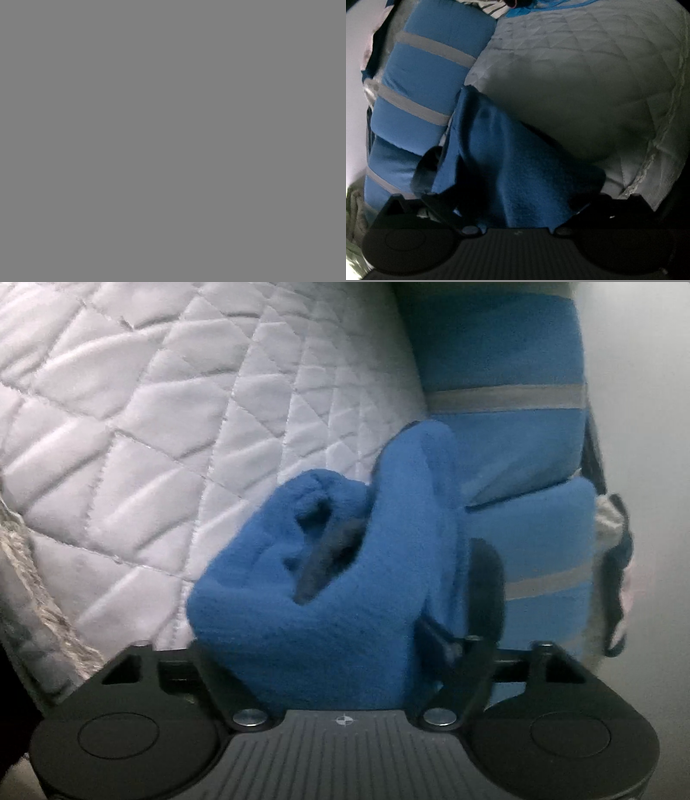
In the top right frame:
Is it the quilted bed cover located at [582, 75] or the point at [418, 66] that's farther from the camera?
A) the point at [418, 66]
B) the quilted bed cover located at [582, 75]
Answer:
A
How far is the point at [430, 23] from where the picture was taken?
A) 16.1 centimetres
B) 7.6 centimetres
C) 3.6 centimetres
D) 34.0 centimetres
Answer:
D
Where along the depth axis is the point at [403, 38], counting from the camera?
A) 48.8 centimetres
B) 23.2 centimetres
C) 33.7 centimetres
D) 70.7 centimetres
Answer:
C
